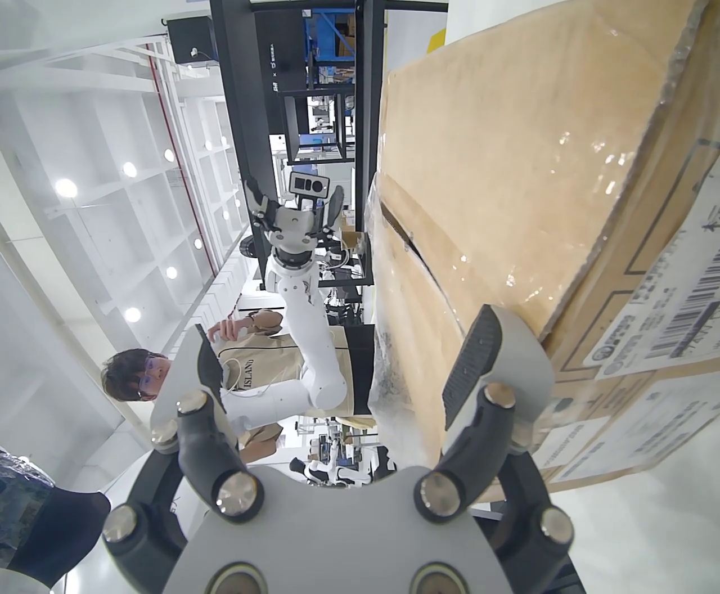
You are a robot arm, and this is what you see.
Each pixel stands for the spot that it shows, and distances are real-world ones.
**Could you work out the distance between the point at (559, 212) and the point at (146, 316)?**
559.3 cm

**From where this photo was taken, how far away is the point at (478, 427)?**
Estimated at 6.5 cm.

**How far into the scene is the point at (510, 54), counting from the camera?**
Roughly 9.9 cm from the viewpoint.

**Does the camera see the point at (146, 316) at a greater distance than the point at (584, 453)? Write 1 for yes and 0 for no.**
1

